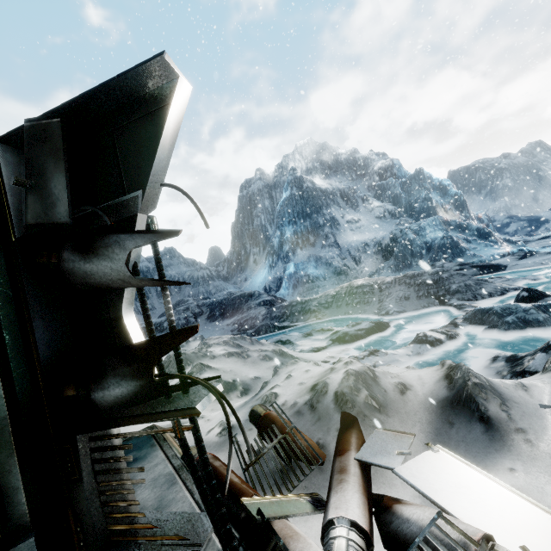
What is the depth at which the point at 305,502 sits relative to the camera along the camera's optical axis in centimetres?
191

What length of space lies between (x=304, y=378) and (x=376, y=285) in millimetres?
13064

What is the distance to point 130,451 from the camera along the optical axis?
9.89ft

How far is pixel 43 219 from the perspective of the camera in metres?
1.63

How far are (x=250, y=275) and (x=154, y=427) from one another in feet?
143

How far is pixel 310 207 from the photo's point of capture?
40.0m

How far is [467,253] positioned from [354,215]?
20.1m

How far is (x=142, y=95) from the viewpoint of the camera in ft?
5.36

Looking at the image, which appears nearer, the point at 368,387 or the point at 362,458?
the point at 362,458

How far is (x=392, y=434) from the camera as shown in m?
2.35

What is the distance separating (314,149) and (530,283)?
48.2 meters

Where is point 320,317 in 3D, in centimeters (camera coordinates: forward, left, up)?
(1536, -252, -233)

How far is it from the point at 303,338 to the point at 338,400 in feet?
26.1

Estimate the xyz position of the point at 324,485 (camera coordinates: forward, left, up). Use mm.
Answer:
(2273, -401, -1730)

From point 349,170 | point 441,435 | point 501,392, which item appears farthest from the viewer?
point 349,170

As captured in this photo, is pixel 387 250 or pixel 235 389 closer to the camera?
pixel 235 389

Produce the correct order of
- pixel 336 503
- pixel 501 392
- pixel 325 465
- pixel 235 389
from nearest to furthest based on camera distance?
1. pixel 336 503
2. pixel 325 465
3. pixel 501 392
4. pixel 235 389

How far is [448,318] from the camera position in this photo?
1001 centimetres

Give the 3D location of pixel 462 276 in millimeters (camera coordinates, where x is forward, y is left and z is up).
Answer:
(12500, -8496, -59)

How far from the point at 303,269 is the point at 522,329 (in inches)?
891

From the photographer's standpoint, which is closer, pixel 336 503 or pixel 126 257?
pixel 126 257

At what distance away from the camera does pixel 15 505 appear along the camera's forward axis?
1491 mm

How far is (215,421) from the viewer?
146 inches
